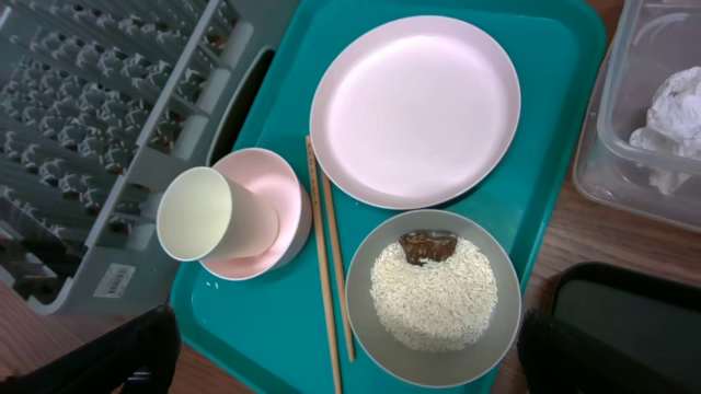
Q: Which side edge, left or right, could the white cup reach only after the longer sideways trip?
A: right
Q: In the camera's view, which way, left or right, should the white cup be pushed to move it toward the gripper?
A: right
